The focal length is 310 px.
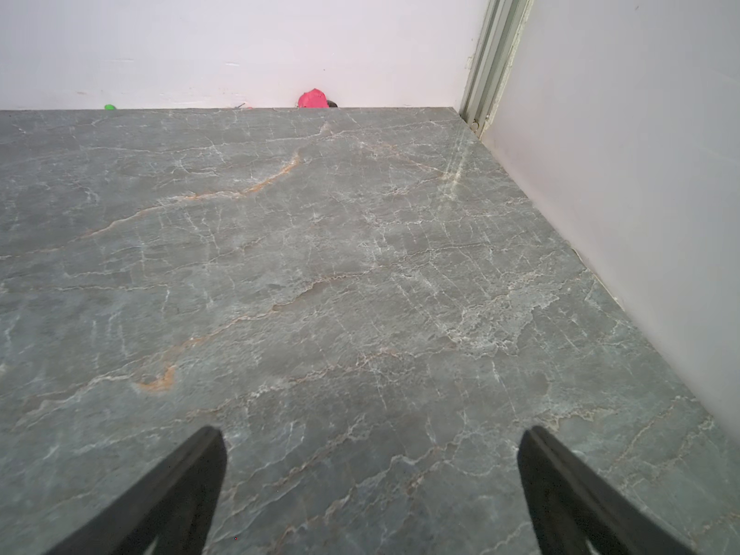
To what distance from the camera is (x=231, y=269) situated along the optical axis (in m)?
0.215

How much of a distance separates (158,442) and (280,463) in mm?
59

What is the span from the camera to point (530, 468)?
0.092 meters

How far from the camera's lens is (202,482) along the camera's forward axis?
8.5 cm

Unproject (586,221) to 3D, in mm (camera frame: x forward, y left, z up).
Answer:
(307, -211, 51)

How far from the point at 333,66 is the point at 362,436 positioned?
37.8cm

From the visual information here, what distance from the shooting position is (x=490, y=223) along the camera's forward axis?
0.920 feet

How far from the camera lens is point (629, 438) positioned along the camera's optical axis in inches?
6.97

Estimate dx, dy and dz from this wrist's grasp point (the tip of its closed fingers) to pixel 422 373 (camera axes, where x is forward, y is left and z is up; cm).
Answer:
(9.0, -3.2, -0.3)

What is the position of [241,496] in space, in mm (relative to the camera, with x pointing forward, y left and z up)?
(140, 58, -92)

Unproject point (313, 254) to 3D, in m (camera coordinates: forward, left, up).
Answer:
(0.233, 0.043, 0.016)

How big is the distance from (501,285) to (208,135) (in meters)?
0.317

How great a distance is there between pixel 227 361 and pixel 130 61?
337mm

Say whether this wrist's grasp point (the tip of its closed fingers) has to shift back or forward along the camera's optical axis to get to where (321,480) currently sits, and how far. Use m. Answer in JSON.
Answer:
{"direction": "forward", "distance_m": 0.052}

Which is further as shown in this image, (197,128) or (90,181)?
(197,128)

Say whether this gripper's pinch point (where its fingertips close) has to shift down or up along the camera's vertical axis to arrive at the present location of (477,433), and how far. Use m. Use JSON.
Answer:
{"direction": "down", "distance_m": 0.028}

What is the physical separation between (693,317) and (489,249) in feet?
0.478

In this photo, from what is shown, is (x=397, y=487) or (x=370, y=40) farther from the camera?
(x=370, y=40)

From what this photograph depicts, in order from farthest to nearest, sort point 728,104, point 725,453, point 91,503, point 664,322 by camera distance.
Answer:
1. point 664,322
2. point 728,104
3. point 725,453
4. point 91,503

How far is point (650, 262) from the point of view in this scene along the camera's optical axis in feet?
0.840

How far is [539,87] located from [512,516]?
402mm

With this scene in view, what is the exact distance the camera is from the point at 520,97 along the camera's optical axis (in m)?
0.391

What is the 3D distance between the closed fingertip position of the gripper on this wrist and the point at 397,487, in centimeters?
7.1

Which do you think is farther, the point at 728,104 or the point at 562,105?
the point at 562,105

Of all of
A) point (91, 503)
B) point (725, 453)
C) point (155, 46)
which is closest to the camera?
point (91, 503)

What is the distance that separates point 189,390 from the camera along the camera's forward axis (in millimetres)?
164

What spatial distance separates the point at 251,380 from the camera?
171 millimetres
